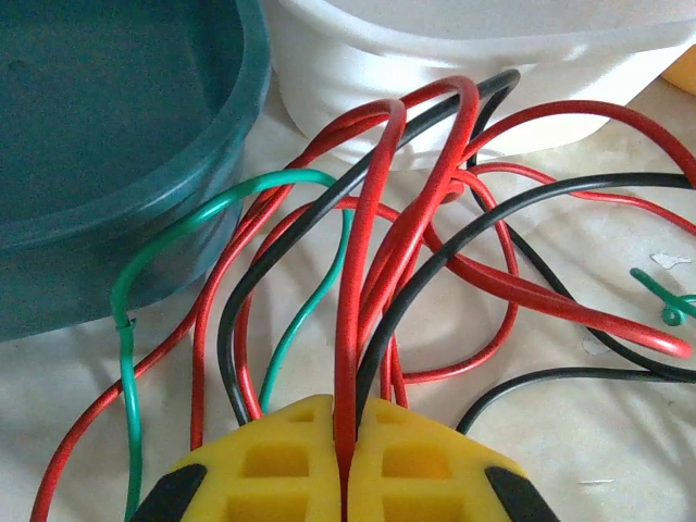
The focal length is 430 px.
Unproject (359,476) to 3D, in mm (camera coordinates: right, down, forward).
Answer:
(3, 31, 62)

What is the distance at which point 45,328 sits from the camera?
0.11 meters

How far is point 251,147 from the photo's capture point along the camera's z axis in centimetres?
16.1

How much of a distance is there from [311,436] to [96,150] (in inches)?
5.09

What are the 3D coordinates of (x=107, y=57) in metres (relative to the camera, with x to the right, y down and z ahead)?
(-0.091, -0.081, 0.166)

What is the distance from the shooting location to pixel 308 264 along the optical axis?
0.469ft

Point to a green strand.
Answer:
(207, 211)

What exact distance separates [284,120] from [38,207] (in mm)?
90

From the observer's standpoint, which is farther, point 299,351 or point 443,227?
point 443,227

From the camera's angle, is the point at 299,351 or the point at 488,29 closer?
the point at 299,351

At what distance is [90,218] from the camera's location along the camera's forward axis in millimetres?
68

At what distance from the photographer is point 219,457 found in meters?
0.07

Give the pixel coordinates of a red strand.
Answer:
(364,218)

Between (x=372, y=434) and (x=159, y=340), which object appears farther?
(x=159, y=340)

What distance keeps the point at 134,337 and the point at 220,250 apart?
37 mm

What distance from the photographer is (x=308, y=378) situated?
12.7cm

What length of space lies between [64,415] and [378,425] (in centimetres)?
9.1

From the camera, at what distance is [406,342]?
136 mm

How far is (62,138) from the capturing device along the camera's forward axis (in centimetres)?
14.8
